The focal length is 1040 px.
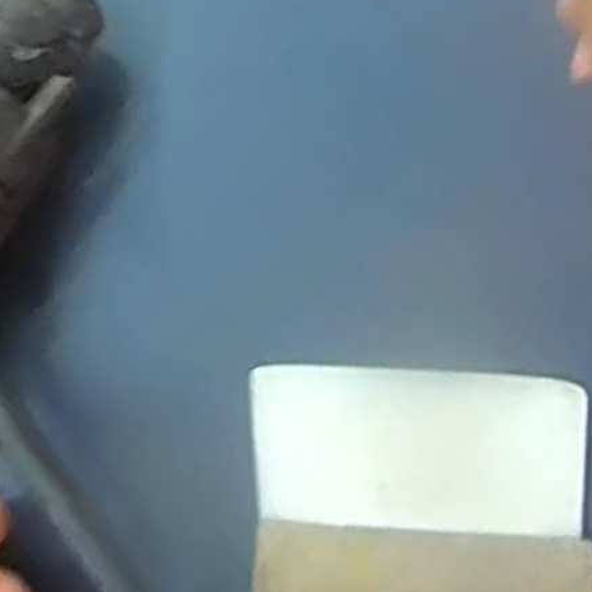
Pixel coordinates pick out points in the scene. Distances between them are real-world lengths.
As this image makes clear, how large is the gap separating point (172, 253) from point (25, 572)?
0.501ft

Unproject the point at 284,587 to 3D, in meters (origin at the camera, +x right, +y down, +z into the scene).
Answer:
(-0.003, 0.083, 0.303)

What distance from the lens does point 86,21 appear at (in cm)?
31.7

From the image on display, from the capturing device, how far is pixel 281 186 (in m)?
0.435

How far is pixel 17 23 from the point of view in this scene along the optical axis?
0.992 ft

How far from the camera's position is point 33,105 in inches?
11.84

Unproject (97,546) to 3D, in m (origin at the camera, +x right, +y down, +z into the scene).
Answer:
(-0.051, 0.064, 0.270)

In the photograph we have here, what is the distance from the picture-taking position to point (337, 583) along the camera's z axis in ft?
0.996

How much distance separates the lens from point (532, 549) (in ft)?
1.023

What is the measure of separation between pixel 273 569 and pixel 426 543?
0.045 meters

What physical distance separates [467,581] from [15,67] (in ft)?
0.657

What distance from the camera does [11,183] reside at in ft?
0.991

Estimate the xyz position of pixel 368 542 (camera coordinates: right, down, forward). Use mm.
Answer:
(21, 71, 307)

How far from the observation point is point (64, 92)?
30.5 centimetres

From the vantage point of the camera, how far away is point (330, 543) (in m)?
0.306
